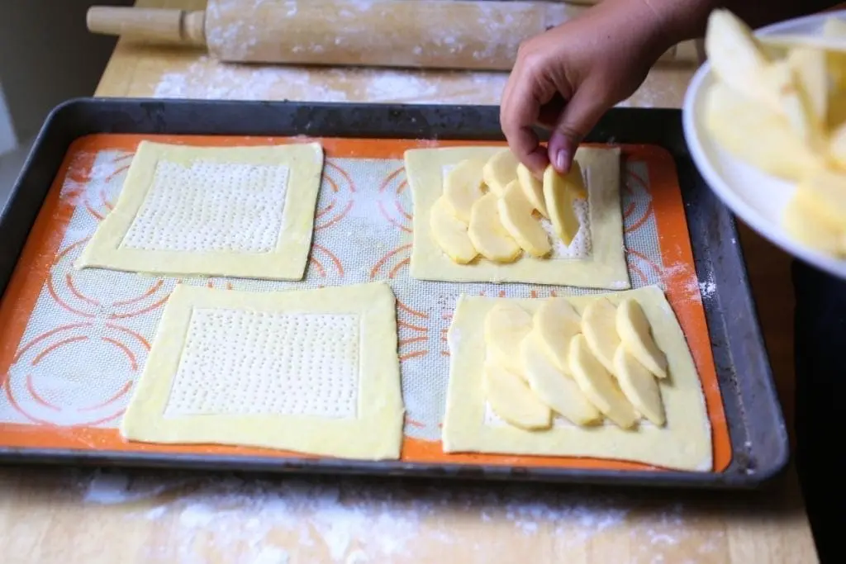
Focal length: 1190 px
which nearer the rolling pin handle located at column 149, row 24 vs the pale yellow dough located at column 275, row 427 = The pale yellow dough.
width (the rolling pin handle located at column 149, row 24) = 2.5 cm.
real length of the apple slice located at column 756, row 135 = 6.4 cm.
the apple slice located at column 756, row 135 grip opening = 3.0 cm.
